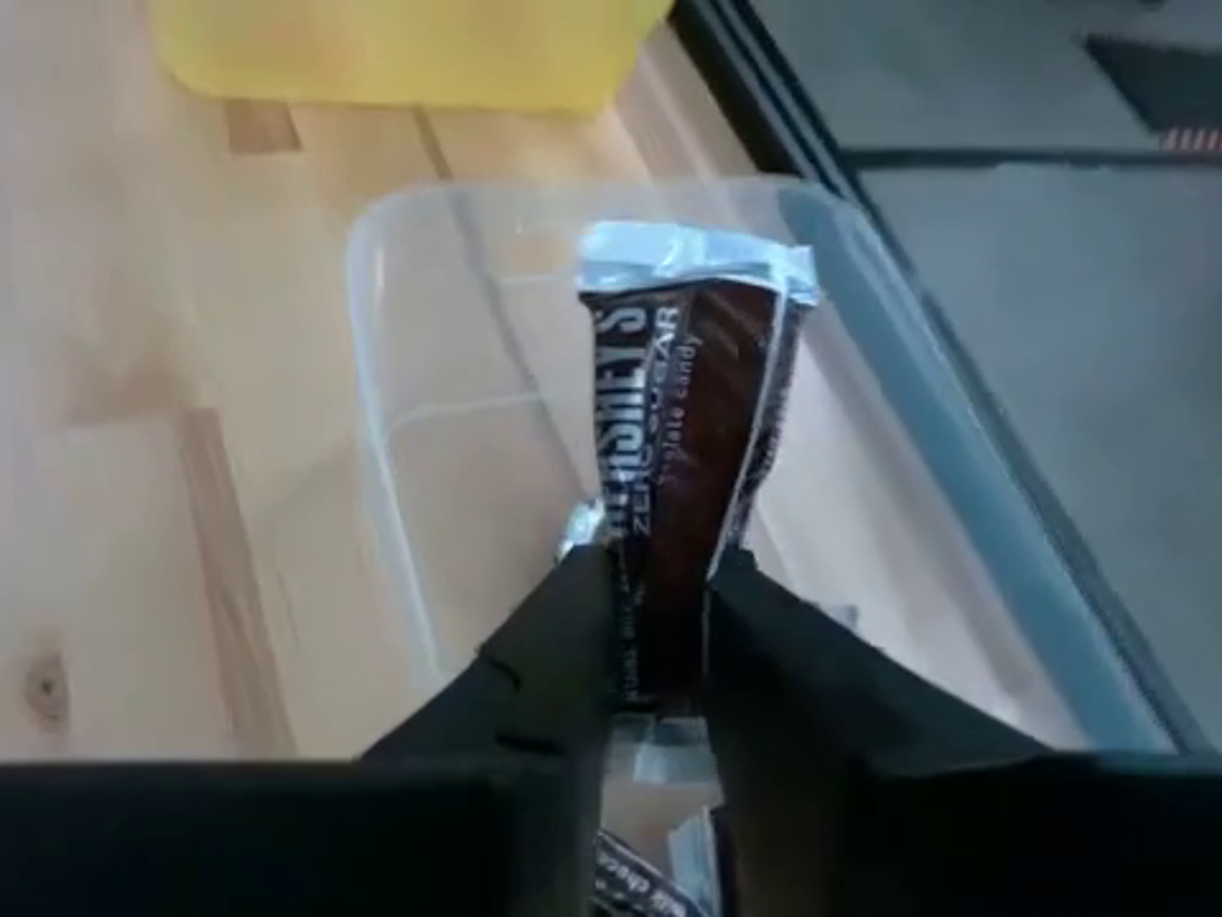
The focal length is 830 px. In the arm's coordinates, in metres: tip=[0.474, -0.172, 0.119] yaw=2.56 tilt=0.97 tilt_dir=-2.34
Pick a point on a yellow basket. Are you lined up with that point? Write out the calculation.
Yellow basket: at (406, 47)
Where the gripper would land if it went straight down: (673, 596)
Error right in the image ~ -0.058 m
Error up in the image ~ 0.229 m
Image right, in the arm's axes = (cos(yaw), sin(yaw)) = (cos(2.56), sin(2.56)) = (-0.836, 0.549)
Image up, in the arm's axes = (-sin(yaw), cos(yaw)) = (-0.549, -0.836)
Move = error right * image right + error up * image up = -0.058 * (-0.836, 0.549) + 0.229 * (-0.549, -0.836) = (-0.077, -0.223) m
Goal = tip + move = (0.474, -0.172) + (-0.077, -0.223) = (0.397, -0.395) m
Length of the move = sqrt((-0.077)**2 + (-0.223)**2) = 0.236 m
Lined up (within 0.02 m)? 0.236 >= 0.02, so no
